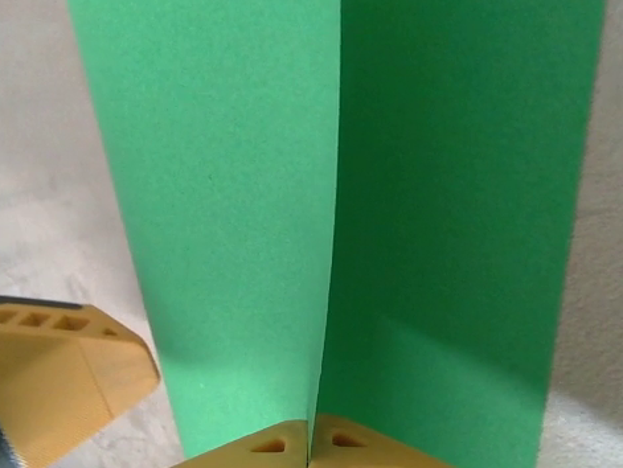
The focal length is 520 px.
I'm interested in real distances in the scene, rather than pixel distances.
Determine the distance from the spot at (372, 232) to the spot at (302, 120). 1.1 inches
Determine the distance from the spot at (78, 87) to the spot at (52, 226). 3.9 inches
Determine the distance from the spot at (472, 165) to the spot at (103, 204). 6.3 inches
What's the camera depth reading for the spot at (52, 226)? 10.2 inches
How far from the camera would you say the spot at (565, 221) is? 3.2 inches
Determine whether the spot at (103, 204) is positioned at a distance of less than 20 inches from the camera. yes
